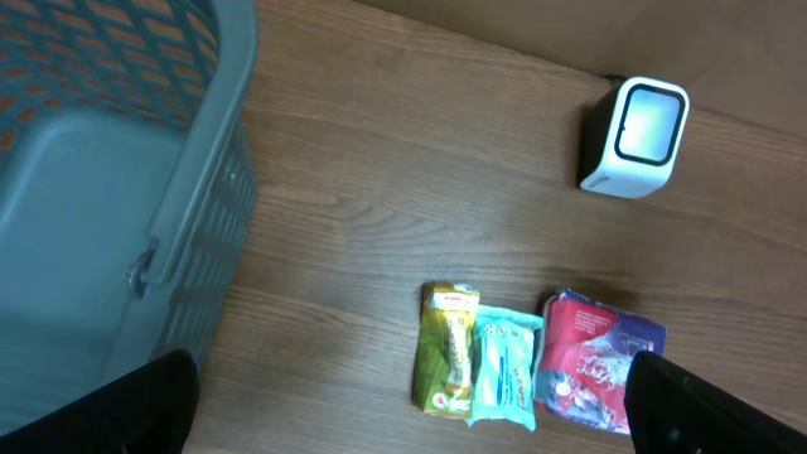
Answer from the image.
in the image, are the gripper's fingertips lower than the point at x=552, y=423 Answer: No.
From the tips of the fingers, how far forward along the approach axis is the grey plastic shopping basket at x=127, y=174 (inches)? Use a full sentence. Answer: Looking down the gripper's axis, the fingertips are behind the grey plastic shopping basket at x=127, y=174 by 13.2 in.
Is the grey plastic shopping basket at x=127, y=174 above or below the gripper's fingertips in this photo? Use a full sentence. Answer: In the photo, the grey plastic shopping basket at x=127, y=174 is above the gripper's fingertips.
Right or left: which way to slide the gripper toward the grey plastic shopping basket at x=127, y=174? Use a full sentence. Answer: From the hand's current position, the grey plastic shopping basket at x=127, y=174 is to the left.
